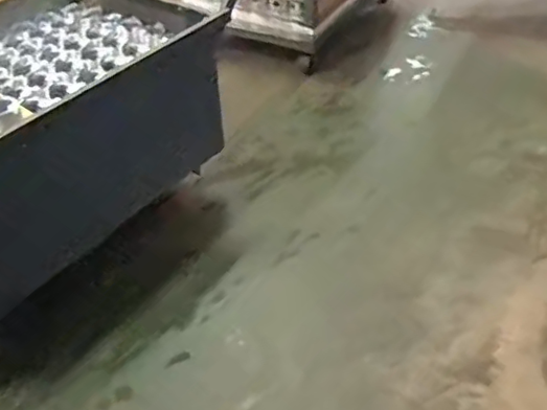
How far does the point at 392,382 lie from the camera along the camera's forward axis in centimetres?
160.6

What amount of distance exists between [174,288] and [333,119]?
949 millimetres

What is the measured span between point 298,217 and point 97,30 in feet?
2.945

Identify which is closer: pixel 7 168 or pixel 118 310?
pixel 7 168

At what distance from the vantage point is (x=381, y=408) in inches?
60.81

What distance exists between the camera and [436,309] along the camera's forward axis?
1766 mm

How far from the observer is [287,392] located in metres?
1.587

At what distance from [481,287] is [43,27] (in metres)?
1.597

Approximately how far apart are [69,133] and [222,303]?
2.188 feet

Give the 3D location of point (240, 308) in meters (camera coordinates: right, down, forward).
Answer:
(-0.099, 0.298, 1.775)

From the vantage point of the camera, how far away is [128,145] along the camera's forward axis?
1.702 meters

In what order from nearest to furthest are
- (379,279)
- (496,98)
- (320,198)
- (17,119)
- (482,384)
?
(17,119) → (482,384) → (379,279) → (320,198) → (496,98)

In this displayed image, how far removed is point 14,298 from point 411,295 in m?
1.136

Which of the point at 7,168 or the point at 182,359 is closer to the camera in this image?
the point at 7,168

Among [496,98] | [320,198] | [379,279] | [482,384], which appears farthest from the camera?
[496,98]

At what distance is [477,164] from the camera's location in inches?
82.52

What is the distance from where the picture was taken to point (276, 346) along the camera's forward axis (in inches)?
66.17

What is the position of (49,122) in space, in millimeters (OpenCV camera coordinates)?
(-546, -200, 1431)

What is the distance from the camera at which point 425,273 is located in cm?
181.7

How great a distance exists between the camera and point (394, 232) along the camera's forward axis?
73.70 inches

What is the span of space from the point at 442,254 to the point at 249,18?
137.3 centimetres

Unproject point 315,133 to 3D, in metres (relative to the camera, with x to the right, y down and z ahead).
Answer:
(0.159, -0.277, 2.333)

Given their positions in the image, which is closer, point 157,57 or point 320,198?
point 157,57
